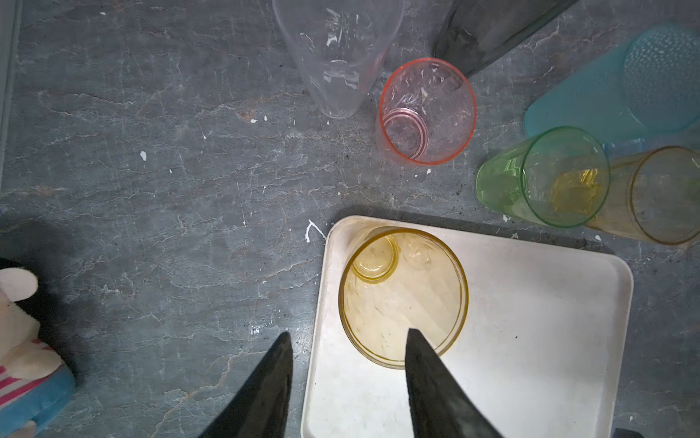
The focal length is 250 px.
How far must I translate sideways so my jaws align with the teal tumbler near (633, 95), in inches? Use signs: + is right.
+8.7
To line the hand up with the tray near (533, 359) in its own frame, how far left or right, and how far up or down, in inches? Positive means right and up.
[+9.1, -8.2]
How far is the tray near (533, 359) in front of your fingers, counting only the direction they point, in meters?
0.132
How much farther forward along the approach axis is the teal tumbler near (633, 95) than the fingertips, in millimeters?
144
